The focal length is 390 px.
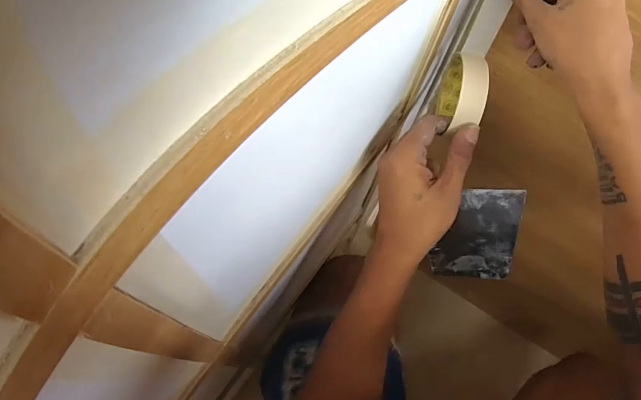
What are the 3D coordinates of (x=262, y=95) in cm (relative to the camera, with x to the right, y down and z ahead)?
(-2.0, -3.4, 12.1)

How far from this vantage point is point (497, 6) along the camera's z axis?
0.284m

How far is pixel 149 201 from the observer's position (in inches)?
3.98

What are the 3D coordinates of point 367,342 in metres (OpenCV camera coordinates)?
(0.044, 0.143, 0.363)

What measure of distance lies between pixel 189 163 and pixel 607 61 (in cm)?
26.4

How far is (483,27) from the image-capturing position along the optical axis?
0.987 ft

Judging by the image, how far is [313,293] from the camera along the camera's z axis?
0.579m

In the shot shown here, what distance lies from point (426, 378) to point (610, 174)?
660mm

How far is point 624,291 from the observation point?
0.219m

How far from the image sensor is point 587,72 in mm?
207

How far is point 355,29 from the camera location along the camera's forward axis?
0.486 ft

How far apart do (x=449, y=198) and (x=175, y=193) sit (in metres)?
0.269

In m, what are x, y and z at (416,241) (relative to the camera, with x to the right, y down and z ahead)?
(0.085, 0.037, 0.334)

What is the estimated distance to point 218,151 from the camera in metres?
0.119

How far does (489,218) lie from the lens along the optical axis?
342mm
